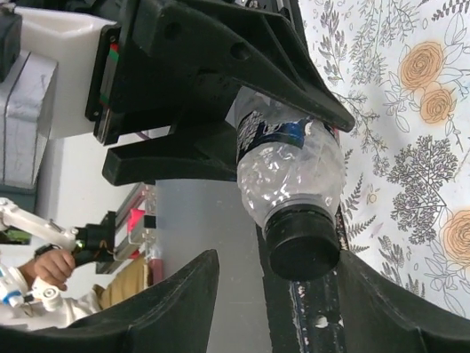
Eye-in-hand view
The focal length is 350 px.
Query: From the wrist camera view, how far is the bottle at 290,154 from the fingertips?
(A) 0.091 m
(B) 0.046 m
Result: (B) 0.046 m
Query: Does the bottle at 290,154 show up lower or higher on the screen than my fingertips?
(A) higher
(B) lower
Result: (A) higher
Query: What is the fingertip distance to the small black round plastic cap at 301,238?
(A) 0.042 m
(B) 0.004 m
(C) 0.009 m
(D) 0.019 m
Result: (D) 0.019 m
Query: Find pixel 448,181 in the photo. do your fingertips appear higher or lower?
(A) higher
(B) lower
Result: (B) lower
